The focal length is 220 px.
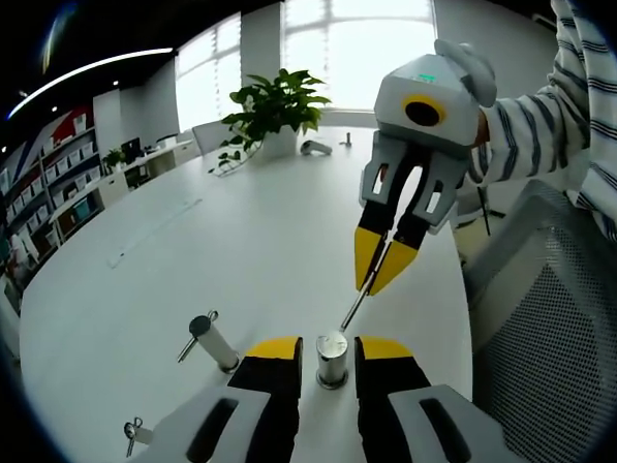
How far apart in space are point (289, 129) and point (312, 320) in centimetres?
75.9

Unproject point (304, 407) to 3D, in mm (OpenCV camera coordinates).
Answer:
(-6, 139, 133)

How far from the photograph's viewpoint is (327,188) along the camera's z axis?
0.500 meters

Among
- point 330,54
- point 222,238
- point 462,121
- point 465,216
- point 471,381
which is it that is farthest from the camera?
point 330,54

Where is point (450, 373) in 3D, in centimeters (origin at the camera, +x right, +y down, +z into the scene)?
(12.5, 12.8, 13.5)

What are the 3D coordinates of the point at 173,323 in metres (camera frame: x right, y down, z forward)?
(-0.162, 0.106, 0.206)

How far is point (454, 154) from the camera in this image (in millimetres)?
132

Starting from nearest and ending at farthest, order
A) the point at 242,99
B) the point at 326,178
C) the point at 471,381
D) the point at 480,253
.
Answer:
the point at 471,381, the point at 480,253, the point at 326,178, the point at 242,99

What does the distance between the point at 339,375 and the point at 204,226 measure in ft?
1.180

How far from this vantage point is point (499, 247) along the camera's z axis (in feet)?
0.625

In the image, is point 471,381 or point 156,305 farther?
point 156,305

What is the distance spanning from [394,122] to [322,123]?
8.087 ft

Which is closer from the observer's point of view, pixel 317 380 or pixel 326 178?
pixel 317 380

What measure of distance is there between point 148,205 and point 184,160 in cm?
267.7

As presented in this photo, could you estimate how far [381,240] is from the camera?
155 mm

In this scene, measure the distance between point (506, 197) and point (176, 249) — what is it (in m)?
2.796

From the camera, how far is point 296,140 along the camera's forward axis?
834mm

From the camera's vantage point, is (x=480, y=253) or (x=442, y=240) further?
(x=442, y=240)

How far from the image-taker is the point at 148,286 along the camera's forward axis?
0.258m

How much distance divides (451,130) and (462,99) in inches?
0.99

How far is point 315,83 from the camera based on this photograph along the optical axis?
2.209 ft

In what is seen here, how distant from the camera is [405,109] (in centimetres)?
11.2

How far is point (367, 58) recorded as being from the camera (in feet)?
5.684
